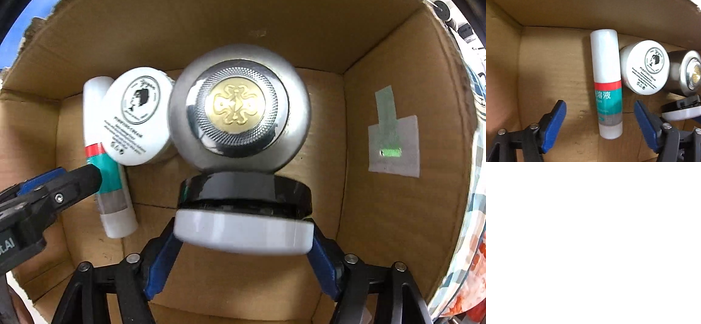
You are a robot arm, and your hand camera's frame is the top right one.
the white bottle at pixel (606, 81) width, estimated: 0.03 m
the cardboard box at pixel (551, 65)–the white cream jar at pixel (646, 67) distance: 0.12 m
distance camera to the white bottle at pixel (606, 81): 0.13 m
